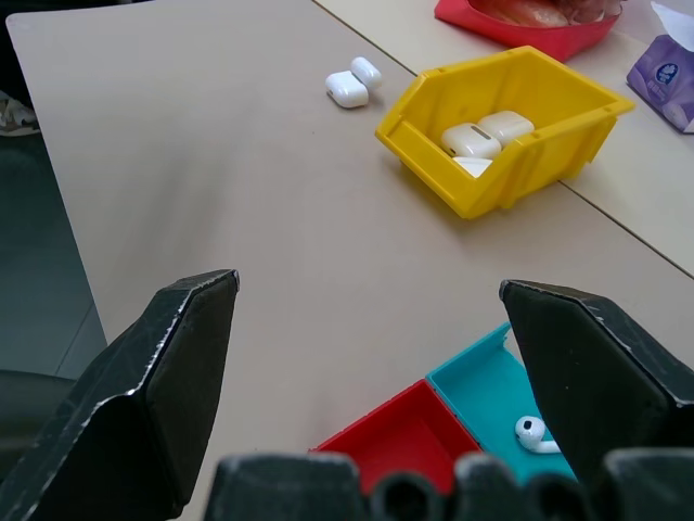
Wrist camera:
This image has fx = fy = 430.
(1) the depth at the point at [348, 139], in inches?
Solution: 15.3in.
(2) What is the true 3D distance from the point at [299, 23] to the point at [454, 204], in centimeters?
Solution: 38.5cm.
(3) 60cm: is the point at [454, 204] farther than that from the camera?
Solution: No.
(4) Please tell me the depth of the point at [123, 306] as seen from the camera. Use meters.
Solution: 0.254m.
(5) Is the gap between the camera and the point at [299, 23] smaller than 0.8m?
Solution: Yes.
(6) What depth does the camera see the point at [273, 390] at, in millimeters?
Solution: 229mm.
